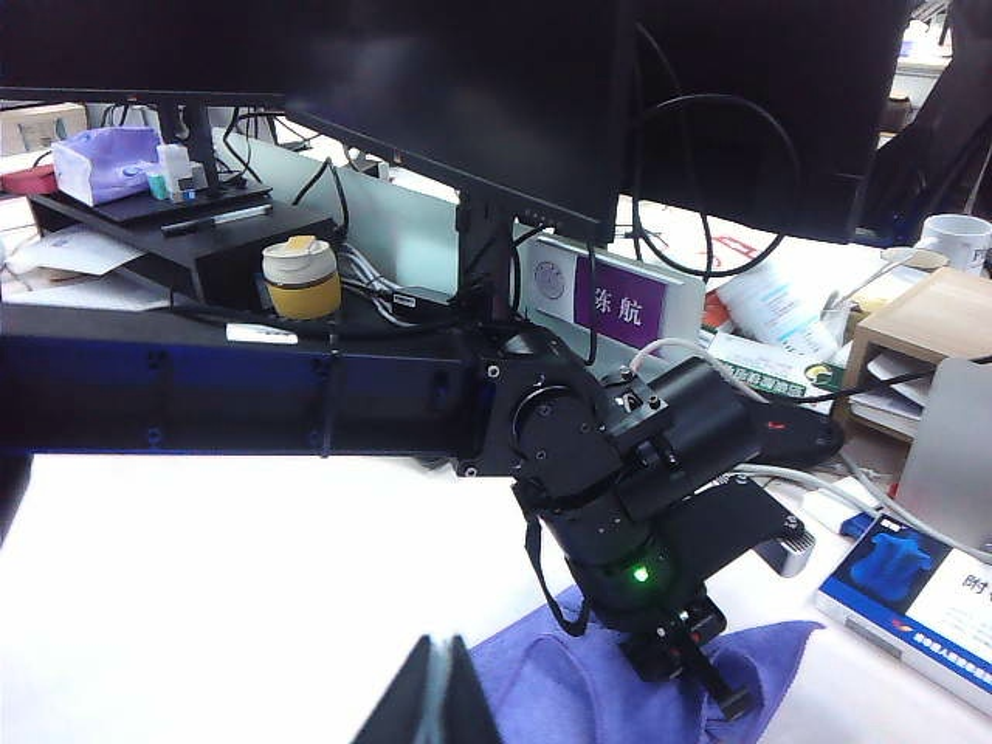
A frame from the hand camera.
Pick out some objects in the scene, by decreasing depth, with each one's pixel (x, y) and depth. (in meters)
- purple tissue pack: [95, 166]; 0.924 m
- white mug: [964, 241]; 0.922 m
- black pen: [188, 227]; 0.887 m
- black computer monitor: [211, 51]; 0.868 m
- yellow and white cup: [303, 281]; 0.819 m
- white plastic bottle: [761, 301]; 0.717 m
- purple name plate: [630, 306]; 0.699 m
- black computer monitor: [823, 70]; 0.576 m
- black computer monitor: [520, 106]; 0.504 m
- blue and white box: [923, 600]; 0.489 m

